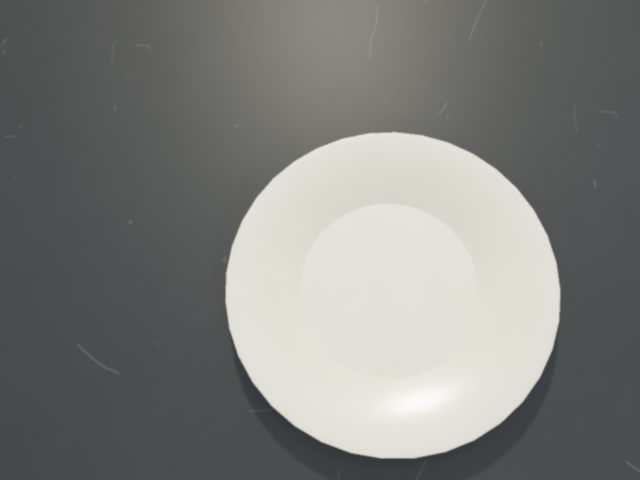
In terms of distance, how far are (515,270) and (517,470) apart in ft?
0.285

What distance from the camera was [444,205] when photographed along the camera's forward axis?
0.912ft

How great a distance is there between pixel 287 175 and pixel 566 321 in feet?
0.483

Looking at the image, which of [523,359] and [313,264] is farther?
[313,264]

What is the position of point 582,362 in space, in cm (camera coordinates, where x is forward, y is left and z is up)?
(26.0, -11.8, -5.5)

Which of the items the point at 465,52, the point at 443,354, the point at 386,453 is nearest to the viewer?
the point at 386,453

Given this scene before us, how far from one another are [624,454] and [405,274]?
0.396ft

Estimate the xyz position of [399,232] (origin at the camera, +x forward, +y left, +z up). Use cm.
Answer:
(27.9, -3.9, 0.4)

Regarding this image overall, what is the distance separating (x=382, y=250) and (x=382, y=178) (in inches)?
1.39

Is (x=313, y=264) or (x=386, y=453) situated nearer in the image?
(x=386, y=453)

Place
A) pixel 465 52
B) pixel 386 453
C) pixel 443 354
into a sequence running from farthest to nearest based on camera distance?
1. pixel 465 52
2. pixel 443 354
3. pixel 386 453

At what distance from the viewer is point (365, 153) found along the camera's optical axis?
0.925ft

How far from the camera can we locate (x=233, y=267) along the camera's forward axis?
267mm

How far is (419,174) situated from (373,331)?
3.11 inches

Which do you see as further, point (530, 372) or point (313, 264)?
point (313, 264)

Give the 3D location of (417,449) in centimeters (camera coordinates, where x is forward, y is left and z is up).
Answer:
(23.9, -4.0, -8.7)

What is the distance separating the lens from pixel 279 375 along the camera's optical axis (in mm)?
254

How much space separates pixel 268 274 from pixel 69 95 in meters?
0.158

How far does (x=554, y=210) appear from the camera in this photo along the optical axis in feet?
0.923

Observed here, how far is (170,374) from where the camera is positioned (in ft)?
0.886

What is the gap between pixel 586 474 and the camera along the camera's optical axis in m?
0.246

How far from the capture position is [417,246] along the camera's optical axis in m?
0.276

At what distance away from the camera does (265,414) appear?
0.860 ft
